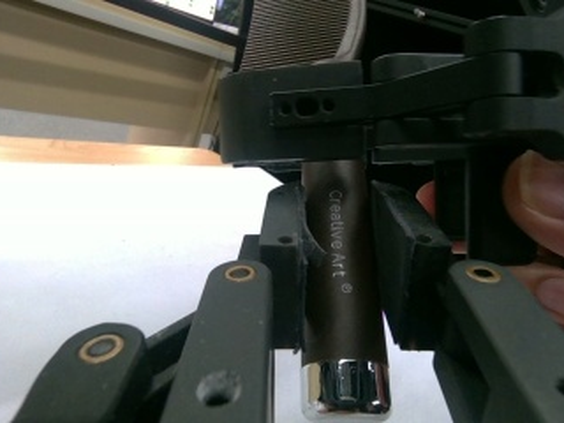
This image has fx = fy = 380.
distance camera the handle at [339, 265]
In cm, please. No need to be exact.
Approximately 9 cm.
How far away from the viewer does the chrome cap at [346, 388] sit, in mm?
Approximately 77 mm.
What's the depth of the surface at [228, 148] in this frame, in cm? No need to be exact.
Approximately 9 cm.
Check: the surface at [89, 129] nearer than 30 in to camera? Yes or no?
No.
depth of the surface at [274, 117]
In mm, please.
Approximately 80 mm.
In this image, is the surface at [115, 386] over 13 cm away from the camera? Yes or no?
No.
